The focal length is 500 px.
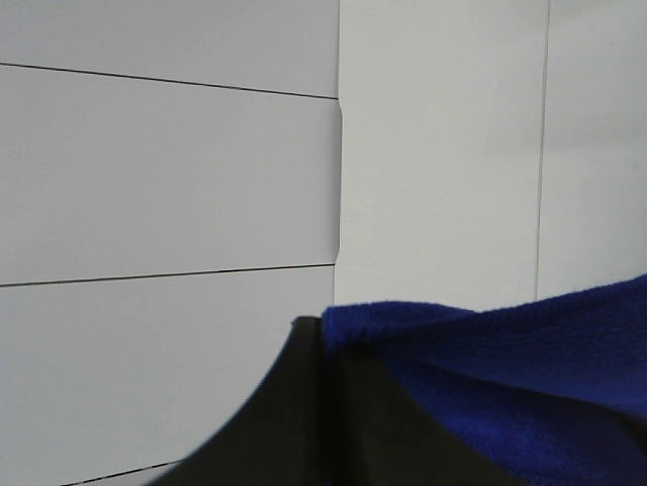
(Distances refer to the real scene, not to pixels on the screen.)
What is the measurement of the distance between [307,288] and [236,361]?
229 mm

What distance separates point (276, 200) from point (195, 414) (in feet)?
1.62

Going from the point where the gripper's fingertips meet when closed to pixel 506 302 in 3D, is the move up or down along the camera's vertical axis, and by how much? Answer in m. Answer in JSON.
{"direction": "down", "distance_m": 0.087}

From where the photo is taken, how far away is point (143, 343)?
1.02 metres

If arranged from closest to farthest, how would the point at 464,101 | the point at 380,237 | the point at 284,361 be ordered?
the point at 284,361, the point at 464,101, the point at 380,237

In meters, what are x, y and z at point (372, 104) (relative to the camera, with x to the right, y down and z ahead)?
(0.106, -0.242, 1.042)

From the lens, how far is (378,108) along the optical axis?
102.2 centimetres

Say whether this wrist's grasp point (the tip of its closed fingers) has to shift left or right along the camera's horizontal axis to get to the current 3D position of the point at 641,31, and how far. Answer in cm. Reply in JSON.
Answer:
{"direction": "right", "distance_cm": 34.9}

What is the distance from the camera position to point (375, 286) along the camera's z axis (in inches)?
41.04

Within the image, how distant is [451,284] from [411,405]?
2.581 ft

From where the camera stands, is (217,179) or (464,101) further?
(217,179)

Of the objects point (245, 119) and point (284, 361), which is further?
point (245, 119)

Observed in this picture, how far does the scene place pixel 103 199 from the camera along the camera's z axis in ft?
3.20

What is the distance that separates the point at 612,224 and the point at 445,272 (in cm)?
30.4

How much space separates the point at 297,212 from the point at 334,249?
5.13 inches

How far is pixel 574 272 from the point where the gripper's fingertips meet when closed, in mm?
602

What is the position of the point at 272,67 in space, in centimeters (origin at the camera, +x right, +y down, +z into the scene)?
(-10.9, -34.2, 111.4)

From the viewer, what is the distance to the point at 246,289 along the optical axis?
1107mm

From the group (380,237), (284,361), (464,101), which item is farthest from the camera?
(380,237)

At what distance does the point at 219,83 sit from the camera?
3.490 ft

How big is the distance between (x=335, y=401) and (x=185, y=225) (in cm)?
99.1

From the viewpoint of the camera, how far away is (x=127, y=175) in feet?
3.26

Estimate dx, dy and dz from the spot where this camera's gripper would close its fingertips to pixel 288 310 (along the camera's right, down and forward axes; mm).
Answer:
(-76, 175, 1031)

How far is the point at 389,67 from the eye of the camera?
0.98 metres

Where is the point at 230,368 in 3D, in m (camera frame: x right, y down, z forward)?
(-0.199, 0.324, 1.103)

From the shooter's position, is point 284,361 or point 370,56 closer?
point 284,361

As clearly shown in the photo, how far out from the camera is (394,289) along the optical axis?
983mm
